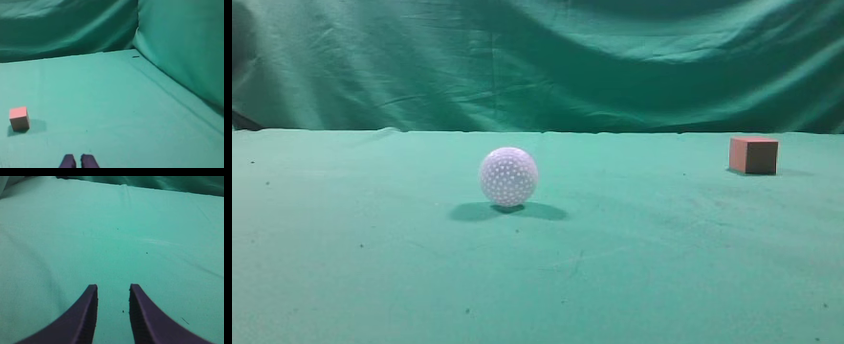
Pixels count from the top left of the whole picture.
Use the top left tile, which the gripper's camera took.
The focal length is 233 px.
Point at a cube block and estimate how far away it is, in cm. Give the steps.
Pixel: (19, 118)
Edges: (17, 107), (21, 131)
Apparent span = sqrt((21 - 17)^2 + (131 - 107)^2) = 24 px
True span: about 4.3 cm
Distance from the camera = focal length * true span / apparent span = 233 * 4.3 / 24 = 41.7 cm
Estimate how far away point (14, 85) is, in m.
0.539
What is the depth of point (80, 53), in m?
0.665
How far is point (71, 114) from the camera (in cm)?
42.6
